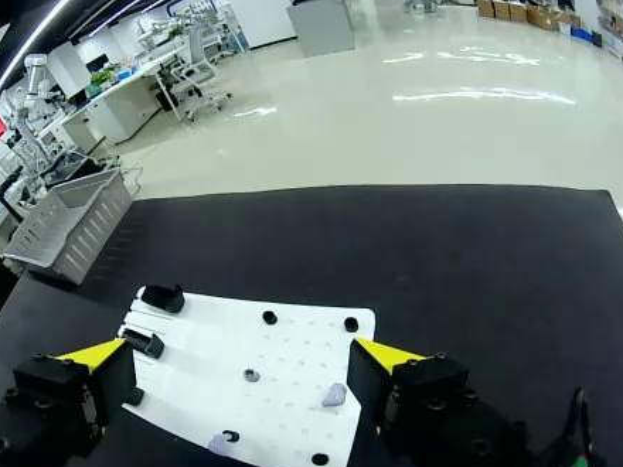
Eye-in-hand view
Question: Which one is more in the foreground, the point at (x=483, y=112) or the point at (x=439, y=89)? Tell me briefly.
Answer: The point at (x=483, y=112), it seems.

Question: Which one is more in the foreground, the point at (x=153, y=13) or the point at (x=223, y=418)? Tell me briefly.
Answer: The point at (x=223, y=418), it seems.

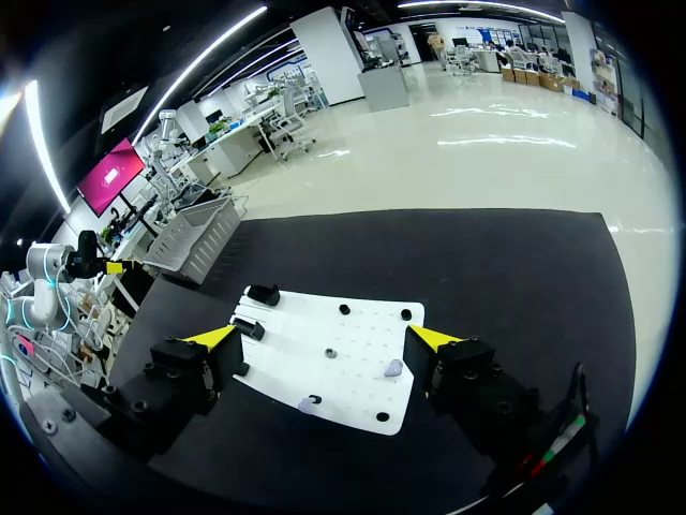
Question: Which one is more in the foreground, the point at (x=407, y=75) or the point at (x=418, y=315)? Tell me briefly.
Answer: The point at (x=418, y=315), it seems.

Question: Which one is more in the foreground, the point at (x=482, y=138) or the point at (x=214, y=336)? Tell me briefly.
Answer: The point at (x=214, y=336), it seems.

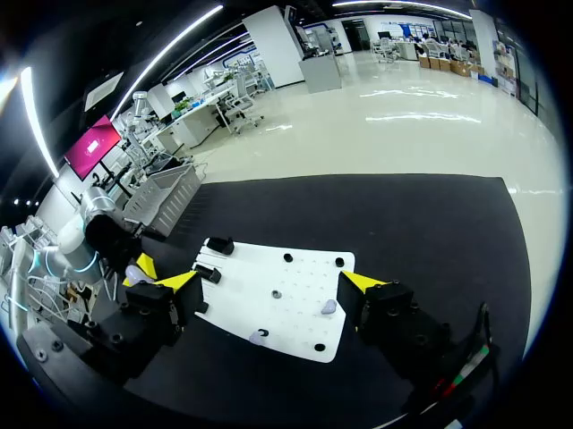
Question: Which one is more in the foreground, the point at (x=243, y=331) or the point at (x=182, y=207)? Tell me briefly.
Answer: The point at (x=243, y=331), it seems.

Question: Which one is more in the foreground, the point at (x=399, y=144) or the point at (x=348, y=178)? Tell me briefly.
Answer: The point at (x=348, y=178), it seems.

